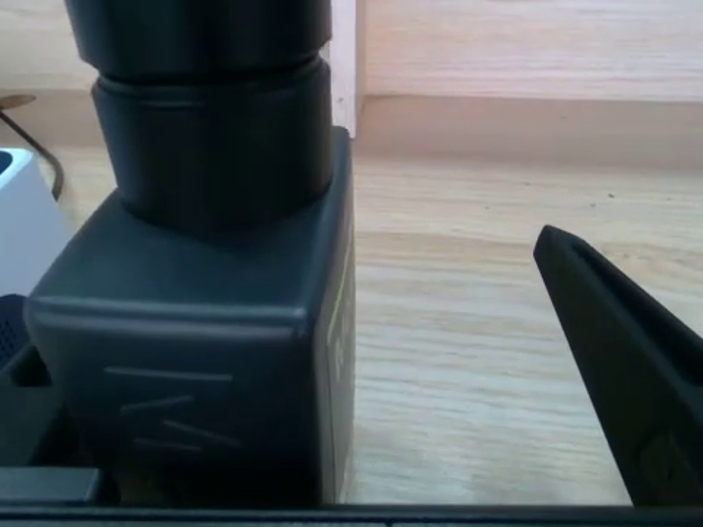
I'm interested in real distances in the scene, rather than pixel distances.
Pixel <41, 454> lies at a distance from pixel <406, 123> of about 0.345m.
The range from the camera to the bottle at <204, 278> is 0.053m.
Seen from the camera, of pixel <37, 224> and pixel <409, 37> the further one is pixel <409, 37>.
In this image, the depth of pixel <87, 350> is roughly 0.051m.
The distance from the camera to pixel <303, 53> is 0.055m.
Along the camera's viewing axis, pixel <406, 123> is 0.369m out.
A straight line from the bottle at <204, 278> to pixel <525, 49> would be 0.410m long.
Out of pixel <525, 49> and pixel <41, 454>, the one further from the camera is pixel <525, 49>.
